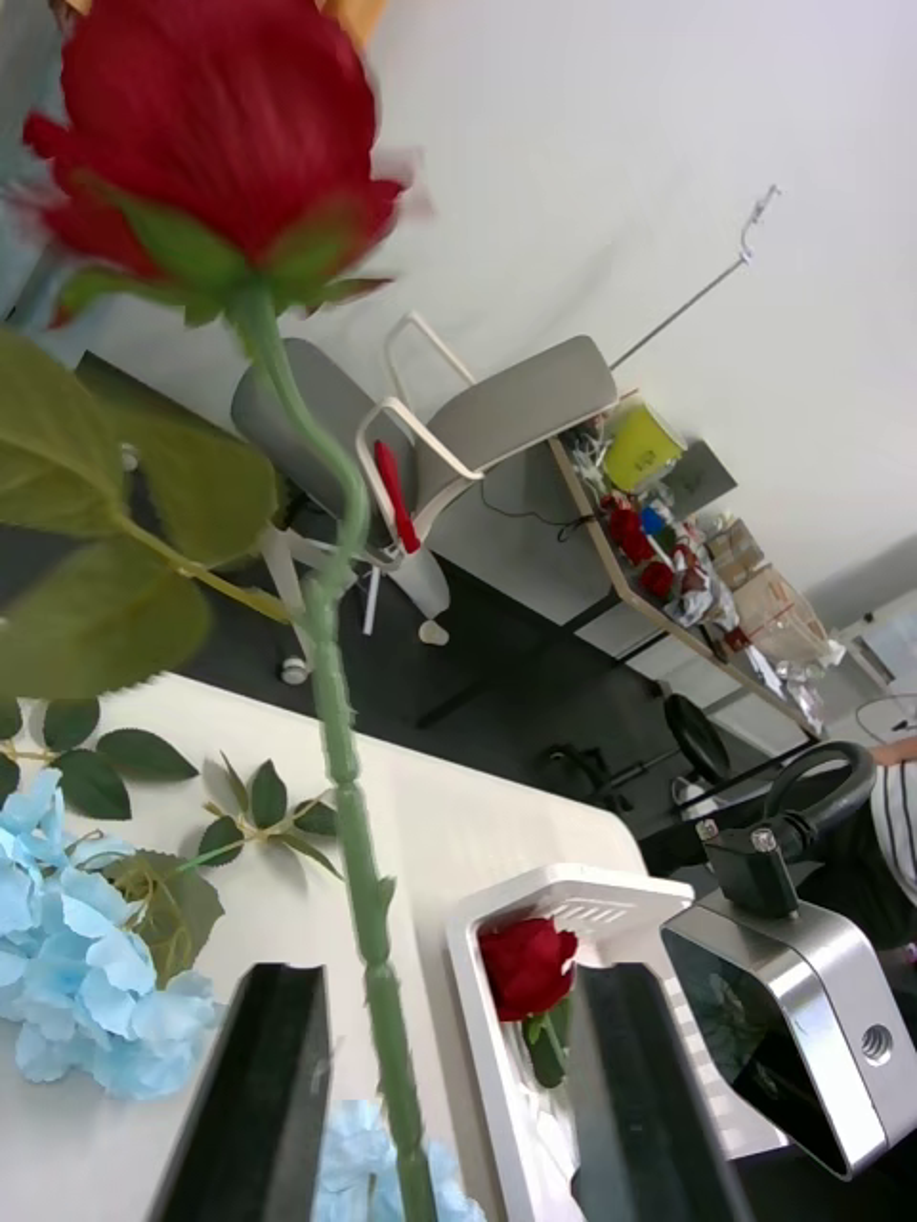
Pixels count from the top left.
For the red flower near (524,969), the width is 0.066 m.
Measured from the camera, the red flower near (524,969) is 0.569 m away.
